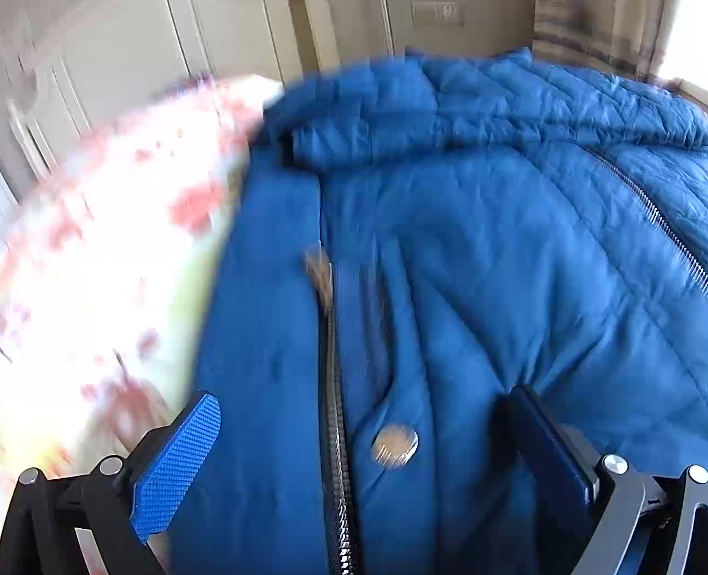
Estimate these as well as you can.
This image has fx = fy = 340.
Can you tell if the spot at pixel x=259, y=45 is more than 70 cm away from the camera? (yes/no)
Yes.
